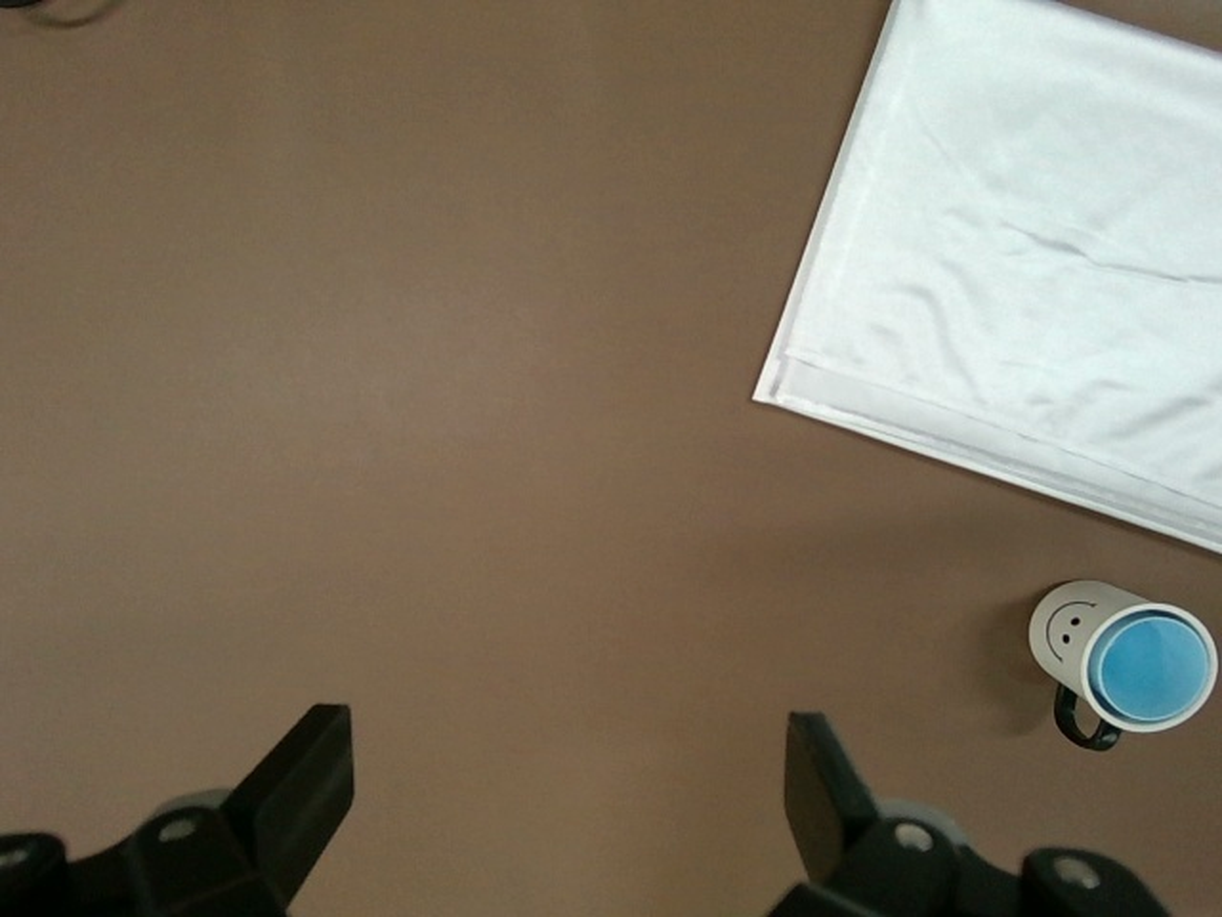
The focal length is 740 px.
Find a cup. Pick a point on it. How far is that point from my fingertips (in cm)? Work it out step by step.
Where the fingertips would meet: at (570, 746), depth ≈ 16.4 cm
Cup: at (1127, 654), depth ≈ 53.0 cm
Forward = object depth − fingertip depth = 53.0 − 16.4 = 36.6 cm
Right of the fingertips ≈ 38.0 cm
Down from the fingertips ≈ 7.3 cm
Straight-line distance = √(forward² + right² + down²) = √(36.6² + 38.0² + 7.3²) = 53.3 cm
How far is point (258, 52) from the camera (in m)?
0.587
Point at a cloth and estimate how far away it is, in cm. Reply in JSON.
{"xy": [1003, 310], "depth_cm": 58.4}
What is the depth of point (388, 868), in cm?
65.3
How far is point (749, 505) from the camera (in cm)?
60.8
